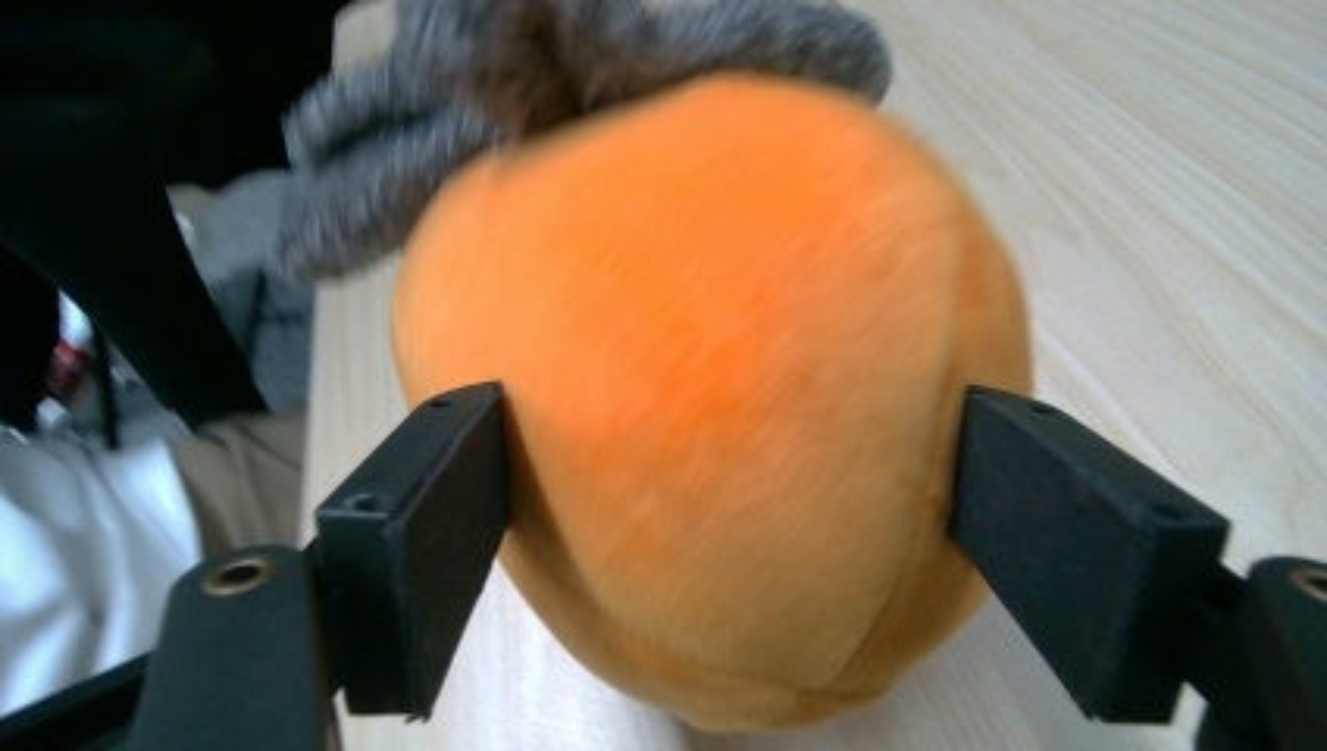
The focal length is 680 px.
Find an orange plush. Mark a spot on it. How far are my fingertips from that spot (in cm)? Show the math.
Where the fingertips would meet: at (717, 415), depth ~ 11.2 cm
Orange plush: at (712, 267), depth ~ 9.6 cm
Ahead = object depth - fingertip depth = 9.6 - 11.2 = -1.6 cm
Right of the fingertips ~ -0.2 cm
Down from the fingertips ~ -2.2 cm
Total distance = sqrt(ahead**2 + right**2 + down**2) = sqrt((-1.6)**2 + (-0.2)**2 + (-2.2)**2) = 2.7 cm
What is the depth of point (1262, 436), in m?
0.171
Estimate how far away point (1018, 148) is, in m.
0.253
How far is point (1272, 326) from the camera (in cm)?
18.9
